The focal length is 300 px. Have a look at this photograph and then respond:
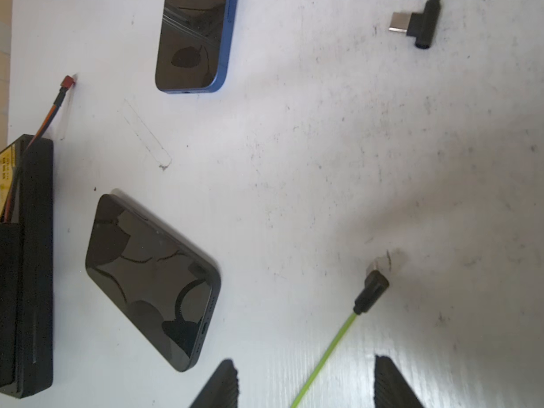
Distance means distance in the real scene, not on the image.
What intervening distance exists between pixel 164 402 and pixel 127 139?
0.662ft

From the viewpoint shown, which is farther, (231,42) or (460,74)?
(231,42)

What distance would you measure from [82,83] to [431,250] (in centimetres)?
37.2

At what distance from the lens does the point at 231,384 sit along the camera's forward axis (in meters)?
0.09

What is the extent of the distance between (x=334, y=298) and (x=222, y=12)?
18.9 cm

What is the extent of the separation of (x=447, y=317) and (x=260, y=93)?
0.15 metres

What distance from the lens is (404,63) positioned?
139 millimetres

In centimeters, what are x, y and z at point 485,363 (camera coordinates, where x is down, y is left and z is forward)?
(5.9, -8.5, 11.0)

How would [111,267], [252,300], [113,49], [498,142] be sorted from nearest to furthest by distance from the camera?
[498,142] → [252,300] → [111,267] → [113,49]

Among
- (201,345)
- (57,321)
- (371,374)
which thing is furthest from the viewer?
(57,321)

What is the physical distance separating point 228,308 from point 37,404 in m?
0.29

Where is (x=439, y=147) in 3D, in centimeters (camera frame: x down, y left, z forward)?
(-2.3, -7.6, 12.6)

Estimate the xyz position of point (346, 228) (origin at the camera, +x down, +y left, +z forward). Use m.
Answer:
(0.012, -0.039, 0.150)

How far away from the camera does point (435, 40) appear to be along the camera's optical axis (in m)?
0.13

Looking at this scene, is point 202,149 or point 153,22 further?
point 153,22

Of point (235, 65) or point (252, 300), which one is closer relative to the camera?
point (252, 300)

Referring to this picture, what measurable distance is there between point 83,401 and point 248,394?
7.81 inches

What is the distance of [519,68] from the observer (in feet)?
0.36

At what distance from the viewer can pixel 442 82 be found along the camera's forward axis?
12.8 cm

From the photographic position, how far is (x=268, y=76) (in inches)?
7.42

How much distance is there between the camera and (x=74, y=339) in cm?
30.5

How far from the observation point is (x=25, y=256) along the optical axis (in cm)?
33.0

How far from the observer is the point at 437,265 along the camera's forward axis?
4.86 inches
